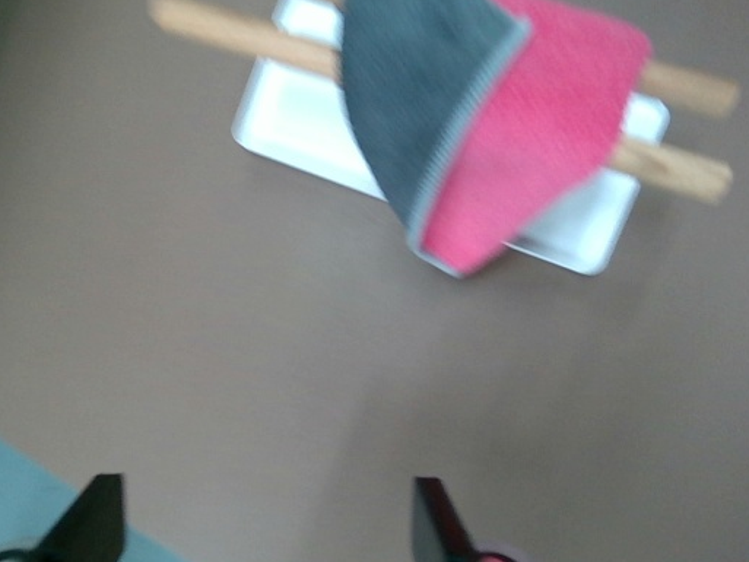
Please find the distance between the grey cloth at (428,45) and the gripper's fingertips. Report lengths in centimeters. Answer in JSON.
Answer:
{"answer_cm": 16.4}
